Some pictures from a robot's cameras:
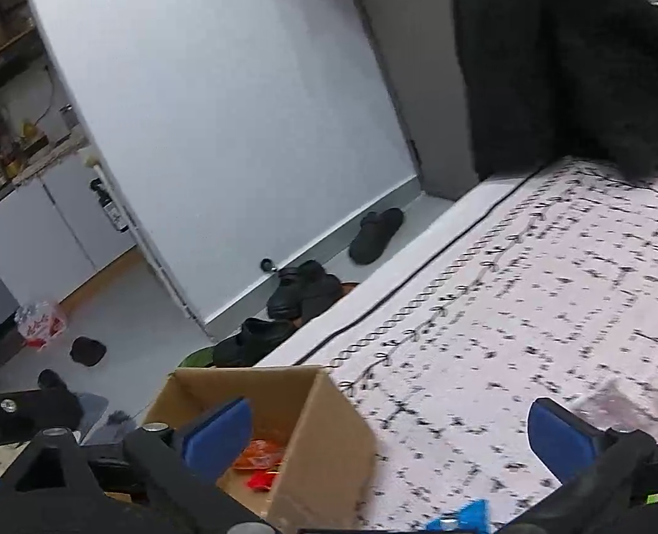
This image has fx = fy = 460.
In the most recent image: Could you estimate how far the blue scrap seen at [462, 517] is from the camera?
24.0 centimetres
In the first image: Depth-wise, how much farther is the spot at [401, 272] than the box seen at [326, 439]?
22.5 centimetres
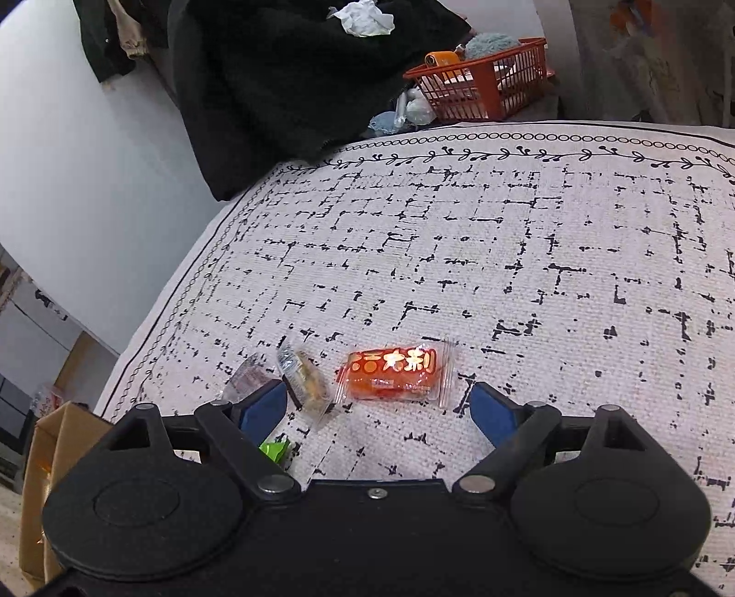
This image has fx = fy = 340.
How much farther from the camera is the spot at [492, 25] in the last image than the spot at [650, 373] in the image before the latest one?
25.4 centimetres
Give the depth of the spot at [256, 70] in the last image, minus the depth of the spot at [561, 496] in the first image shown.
29.1 centimetres
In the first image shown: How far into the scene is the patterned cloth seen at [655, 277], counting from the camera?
31.7 centimetres
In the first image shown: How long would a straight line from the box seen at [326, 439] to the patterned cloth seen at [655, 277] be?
29.4 centimetres
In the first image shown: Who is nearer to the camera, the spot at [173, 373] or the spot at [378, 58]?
the spot at [173, 373]
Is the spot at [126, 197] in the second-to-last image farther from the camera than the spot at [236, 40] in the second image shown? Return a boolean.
true
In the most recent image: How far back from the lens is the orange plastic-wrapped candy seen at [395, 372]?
17.2 centimetres
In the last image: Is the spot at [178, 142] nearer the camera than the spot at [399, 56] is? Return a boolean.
false
